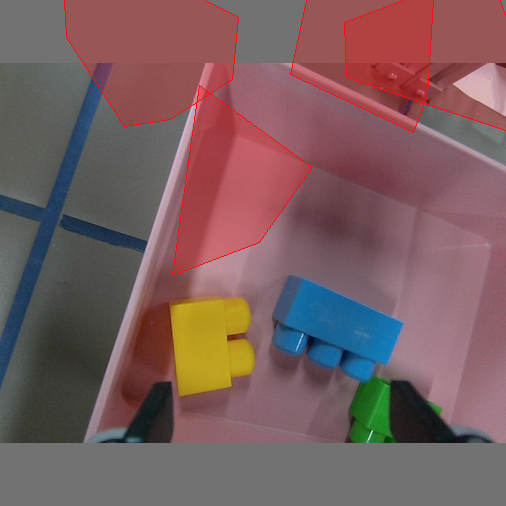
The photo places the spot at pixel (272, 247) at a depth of 30.4 centimetres.
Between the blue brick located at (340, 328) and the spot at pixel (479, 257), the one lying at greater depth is the spot at pixel (479, 257).
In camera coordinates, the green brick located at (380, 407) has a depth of 29.3 centimetres.
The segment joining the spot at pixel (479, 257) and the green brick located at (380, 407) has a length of 18.4 centimetres.
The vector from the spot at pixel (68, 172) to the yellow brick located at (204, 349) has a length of 16.1 centimetres.
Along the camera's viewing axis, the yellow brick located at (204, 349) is 25.7 centimetres out.
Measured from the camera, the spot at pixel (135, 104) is 27.8 centimetres away.
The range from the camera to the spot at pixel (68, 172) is 26.6 centimetres.
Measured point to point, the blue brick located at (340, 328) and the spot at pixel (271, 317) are 5.7 centimetres apart.
